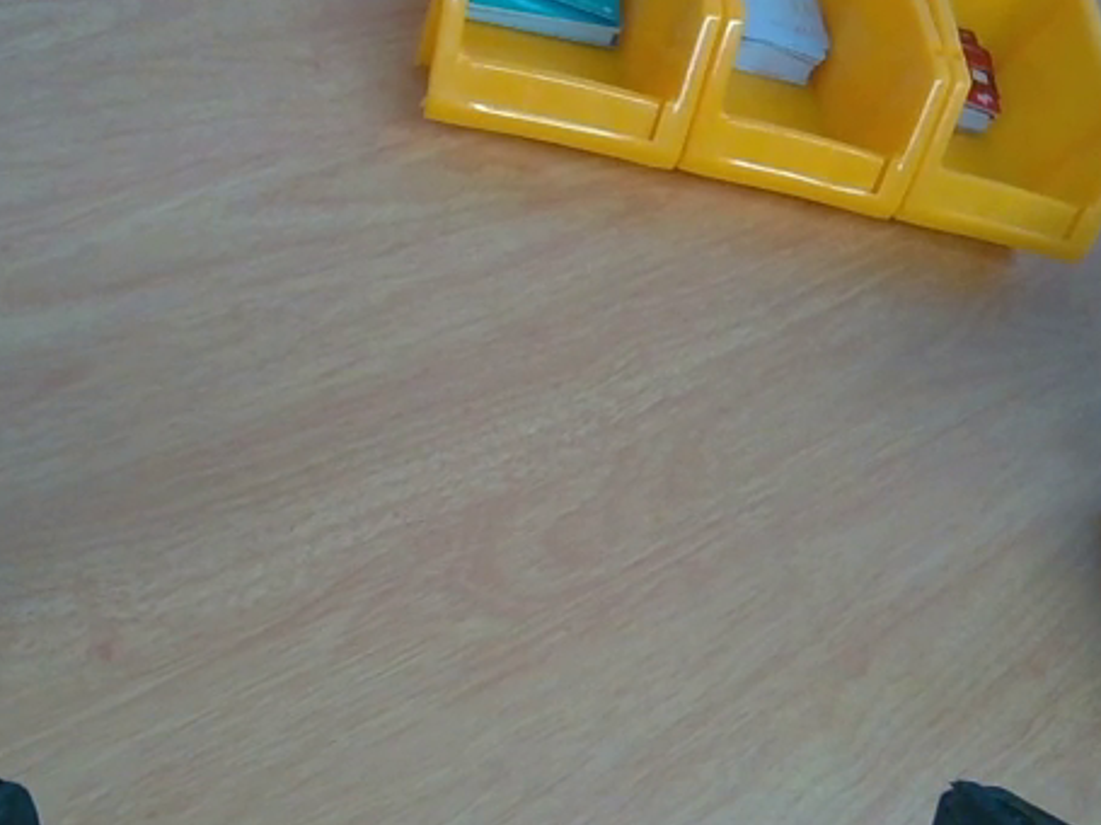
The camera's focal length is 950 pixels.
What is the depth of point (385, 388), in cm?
37.8
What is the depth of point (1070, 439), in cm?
48.4
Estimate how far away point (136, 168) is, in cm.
38.4
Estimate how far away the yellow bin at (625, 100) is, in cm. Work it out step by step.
Real span ≈ 12.7 cm
Edges: (422, 47), (712, 47)
Span in pixels = 712 - 422 = 290 px
Distance = focal length · real span / span in pixels = 950 · 12.7 / 290 = 41.6 cm
